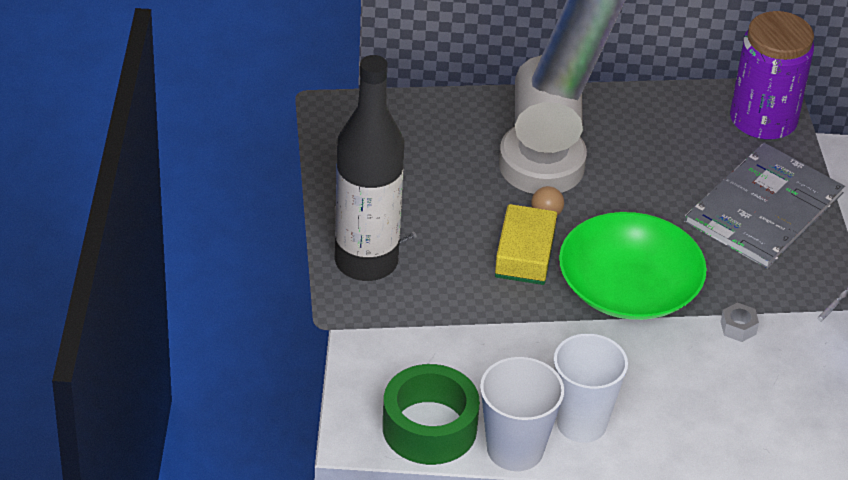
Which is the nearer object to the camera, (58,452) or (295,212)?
(58,452)

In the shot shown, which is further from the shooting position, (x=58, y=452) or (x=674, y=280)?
(x=58, y=452)

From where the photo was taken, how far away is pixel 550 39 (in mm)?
2611

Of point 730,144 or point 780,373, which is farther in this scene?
point 730,144

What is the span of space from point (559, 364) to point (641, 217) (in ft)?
1.004

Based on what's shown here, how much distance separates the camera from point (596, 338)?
7.920 ft

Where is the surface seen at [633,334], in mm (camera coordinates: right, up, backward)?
(242, -109, -2559)

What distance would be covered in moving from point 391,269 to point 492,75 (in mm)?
695

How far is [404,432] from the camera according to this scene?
238.2 centimetres

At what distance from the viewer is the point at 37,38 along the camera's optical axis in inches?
151.21

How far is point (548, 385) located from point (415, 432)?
0.153 m

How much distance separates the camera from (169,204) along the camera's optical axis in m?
3.560

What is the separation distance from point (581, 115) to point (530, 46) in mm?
555

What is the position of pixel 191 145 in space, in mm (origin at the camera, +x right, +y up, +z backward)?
(-385, 156, -3663)

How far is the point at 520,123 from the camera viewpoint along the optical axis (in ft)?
8.683

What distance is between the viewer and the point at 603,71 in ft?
10.551

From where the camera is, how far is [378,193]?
2503 millimetres
